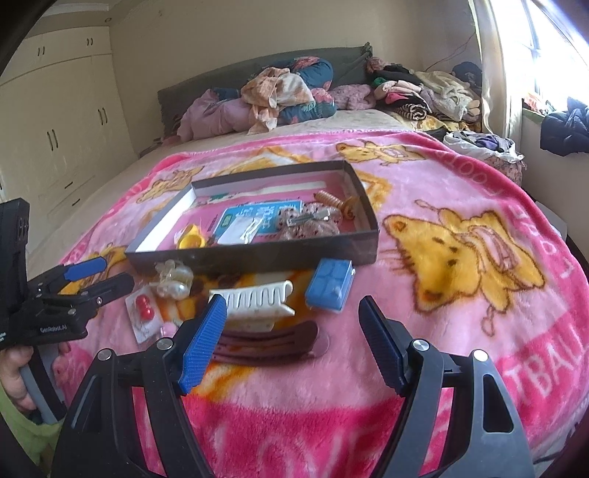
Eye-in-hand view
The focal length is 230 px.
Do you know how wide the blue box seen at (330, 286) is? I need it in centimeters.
3.3 cm
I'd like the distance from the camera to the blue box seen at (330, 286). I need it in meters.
0.178 m
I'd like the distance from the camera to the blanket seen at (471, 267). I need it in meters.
0.173 m
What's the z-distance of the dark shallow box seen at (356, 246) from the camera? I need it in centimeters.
20.3 cm
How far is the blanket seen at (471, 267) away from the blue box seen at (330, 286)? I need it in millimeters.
148 mm
